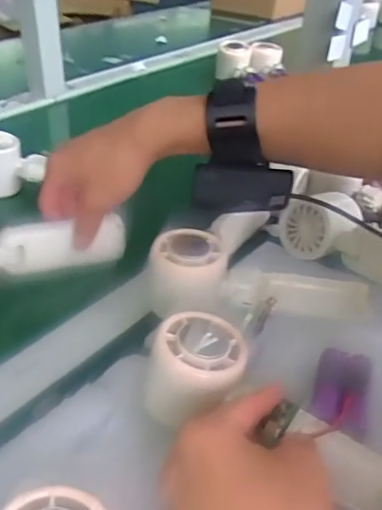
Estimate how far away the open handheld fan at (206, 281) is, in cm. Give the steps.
Endpoints: (147, 283), (367, 285)
True span: about 16.9 cm
Span in pixels = sqrt((367 - 147)^2 + (285 - 283)^2) = 220 px
Focal length: about 530 px
Depth = focal length * true span / span in pixels = 530 * 16.9 / 220 = 40.7 cm
